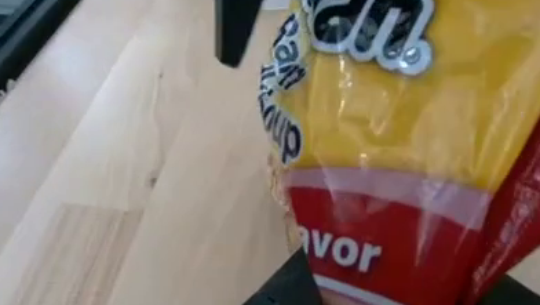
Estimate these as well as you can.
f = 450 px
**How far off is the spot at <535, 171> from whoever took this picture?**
roughly 6.0 centimetres

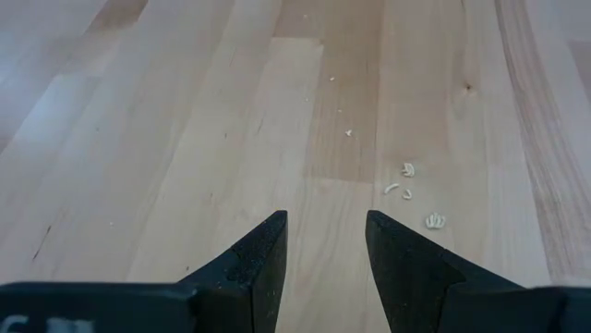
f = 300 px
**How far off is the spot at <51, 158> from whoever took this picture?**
roughly 22.3 centimetres

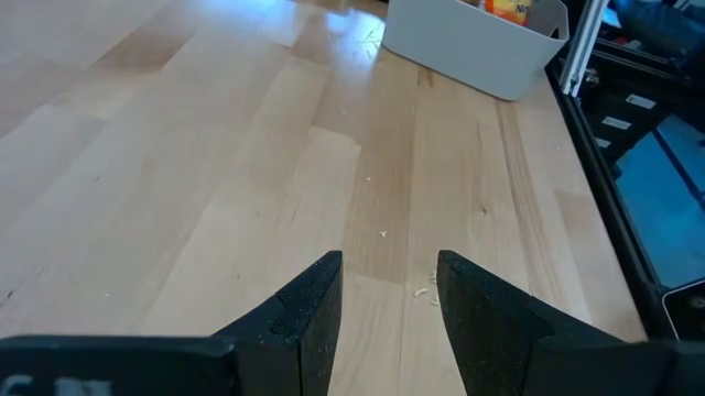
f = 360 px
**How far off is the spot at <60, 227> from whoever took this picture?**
roughly 20.8 centimetres

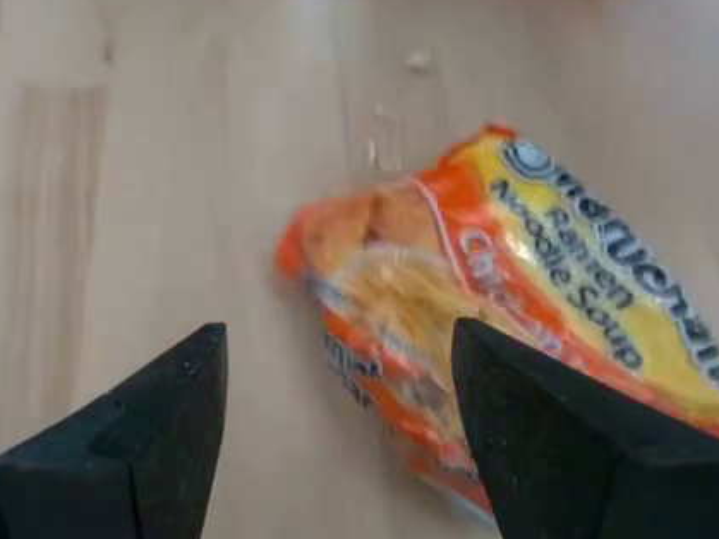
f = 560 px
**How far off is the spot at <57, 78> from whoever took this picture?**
roughly 20.5 centimetres

